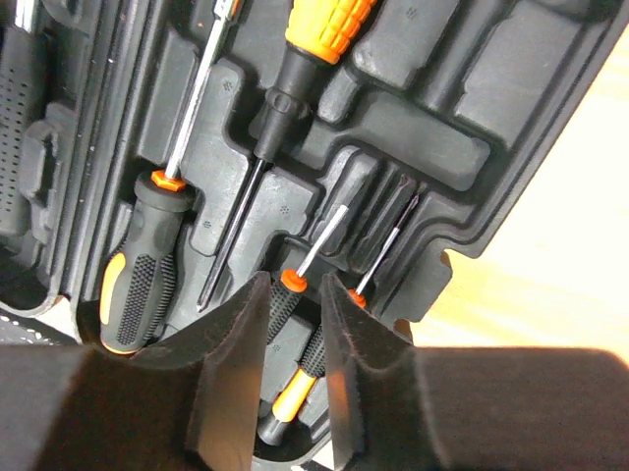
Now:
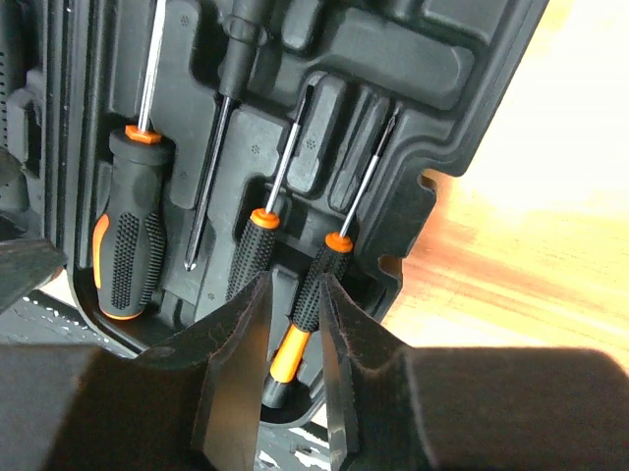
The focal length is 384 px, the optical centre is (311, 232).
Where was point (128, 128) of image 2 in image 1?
[155, 173]
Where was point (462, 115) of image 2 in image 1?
[481, 204]
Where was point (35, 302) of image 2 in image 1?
[15, 323]
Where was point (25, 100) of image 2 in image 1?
[43, 133]
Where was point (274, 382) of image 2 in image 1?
[275, 420]
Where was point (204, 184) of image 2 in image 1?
[227, 235]
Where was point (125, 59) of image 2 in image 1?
[160, 110]
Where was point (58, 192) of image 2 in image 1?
[71, 227]
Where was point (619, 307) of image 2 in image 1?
hidden
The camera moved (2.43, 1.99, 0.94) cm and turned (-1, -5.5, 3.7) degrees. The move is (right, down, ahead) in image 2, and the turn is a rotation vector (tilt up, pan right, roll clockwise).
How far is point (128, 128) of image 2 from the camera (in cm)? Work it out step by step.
In image 1: (155, 173)
Lens distortion: small
With the camera's turn undone = (155, 173) rotated by (1, 5.5, -3.7) degrees = (193, 177)
Disparity in x = 193 - 128 = 65 px
Pixels from centre = 193 - 311 = -118 px
Depth = (focal length * move right - pixels from centre * move ahead) / disparity = (384 * 2.43 - (-118) * 0.94) / 65 = (933.12 - (-110.92)) / 65 = 1044.04 / 65 = 16.1 cm
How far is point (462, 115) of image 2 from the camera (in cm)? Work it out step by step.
In image 1: (481, 204)
Lens distortion: small
With the camera's turn undone = (481, 204) rotated by (1, 5.5, -3.7) degrees = (525, 183)
Disparity in y = 183 - 115 = 68 px
Pixels from centre = 183 - 232 = -49 px
Depth = (focal length * move down - pixels from centre * move ahead) / disparity = (384 * 1.99 - (-49) * 0.94) / 68 = (764.16 - (-46.06)) / 68 = 810.22 / 68 = 11.9 cm
